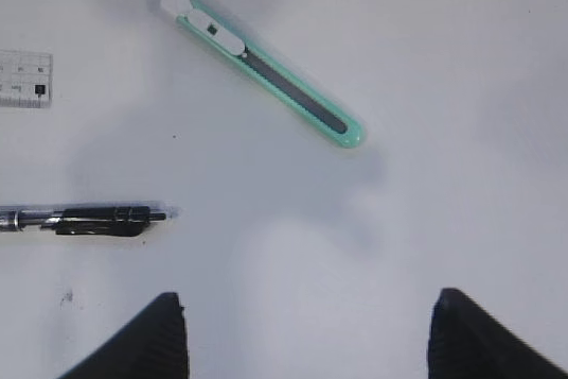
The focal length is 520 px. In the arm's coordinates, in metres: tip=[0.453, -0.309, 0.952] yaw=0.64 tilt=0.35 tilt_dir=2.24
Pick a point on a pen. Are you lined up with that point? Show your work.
Pen: pixel (109, 221)
Where the gripper would land: (302, 221)
Error right in the picture ≈ -0.100 m
Error up in the picture ≈ 0.002 m
Picture right, in the arm's axes = (cos(yaw), sin(yaw)) = (cos(0.64), sin(0.64)) = (0.802, 0.597)
Picture up, in the arm's axes = (-sin(yaw), cos(yaw)) = (-0.597, 0.802)
Move = error right × picture right + error up × picture up = -0.100 × (0.802, 0.597) + 0.002 × (-0.597, 0.802) = (-0.081, -0.058) m
New position = tip + move = (0.453, -0.309) + (-0.081, -0.058) = (0.372, -0.367) m
Distance to move = √((-0.081)² + (-0.058)²) = 0.100 m
Lined up (within 0.02 m)? 0.100 ≥ 0.02, so no
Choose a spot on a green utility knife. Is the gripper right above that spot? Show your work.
Green utility knife: pixel (184, 9)
Where the gripper would land: (302, 221)
Error right in the picture ≈ -0.061 m
Error up in the picture ≈ 0.112 m
Picture right, in the arm's axes = (cos(yaw), sin(yaw)) = (cos(0.64), sin(0.64)) = (0.802, 0.597)
Picture up, in the arm's axes = (-sin(yaw), cos(yaw)) = (-0.597, 0.802)
Move = error right × picture right + error up × picture up = -0.061 × (0.802, 0.597) + 0.112 × (-0.597, 0.802) = (-0.116, 0.053) m
New position = tip + move = (0.453, -0.309) + (-0.116, 0.053) = (0.337, -0.256) m
Distance to move = √((-0.116)² + 0.053²) = 0.128 m
Lined up (within 0.02 m)? 0.128 ≥ 0.02, so no
